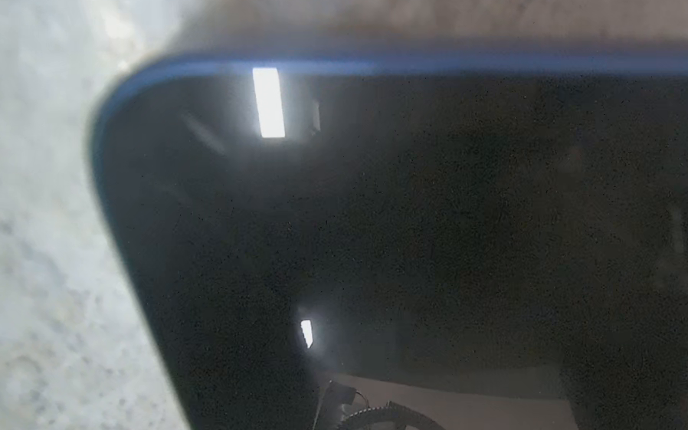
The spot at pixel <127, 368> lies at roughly 78 mm from the camera.
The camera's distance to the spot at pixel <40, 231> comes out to 67 mm.
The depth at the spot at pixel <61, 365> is 78 mm.
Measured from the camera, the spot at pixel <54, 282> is 70 mm away.
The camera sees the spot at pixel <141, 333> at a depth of 74 mm.
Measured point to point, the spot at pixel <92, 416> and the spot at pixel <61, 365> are 10 mm apart.
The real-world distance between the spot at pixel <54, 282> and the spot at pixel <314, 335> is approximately 31 mm.
